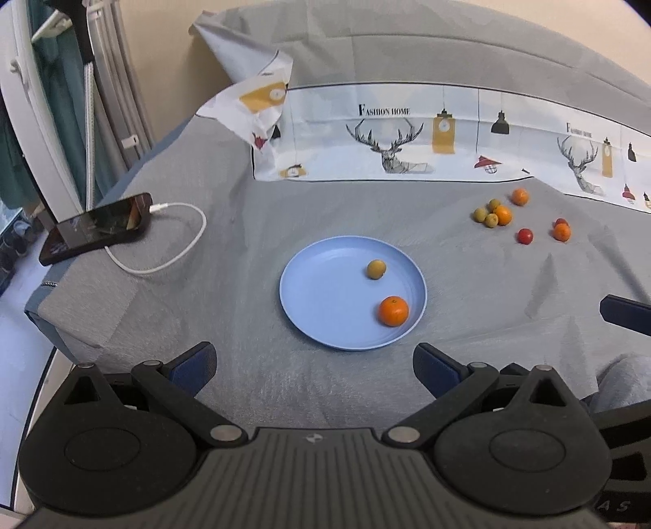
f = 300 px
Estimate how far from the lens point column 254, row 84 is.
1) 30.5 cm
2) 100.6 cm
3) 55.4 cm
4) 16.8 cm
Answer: 3)
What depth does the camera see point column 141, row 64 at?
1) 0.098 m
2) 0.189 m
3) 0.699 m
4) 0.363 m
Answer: 3)
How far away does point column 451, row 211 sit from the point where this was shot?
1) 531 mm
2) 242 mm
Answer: 1)
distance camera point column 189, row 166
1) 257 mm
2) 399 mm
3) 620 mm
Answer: 2)
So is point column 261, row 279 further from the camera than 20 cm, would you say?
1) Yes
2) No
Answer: 1)
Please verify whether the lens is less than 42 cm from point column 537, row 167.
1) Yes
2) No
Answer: 2)
